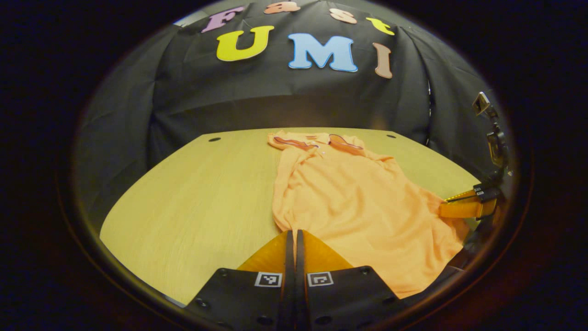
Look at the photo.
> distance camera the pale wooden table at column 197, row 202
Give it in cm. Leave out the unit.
23.0
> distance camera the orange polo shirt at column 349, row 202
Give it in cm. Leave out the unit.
22.8
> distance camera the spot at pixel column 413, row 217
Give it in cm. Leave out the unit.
16.9
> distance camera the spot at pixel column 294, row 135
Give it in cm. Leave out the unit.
57.7
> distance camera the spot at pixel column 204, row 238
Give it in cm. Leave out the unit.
15.9
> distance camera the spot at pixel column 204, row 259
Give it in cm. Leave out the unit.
12.7
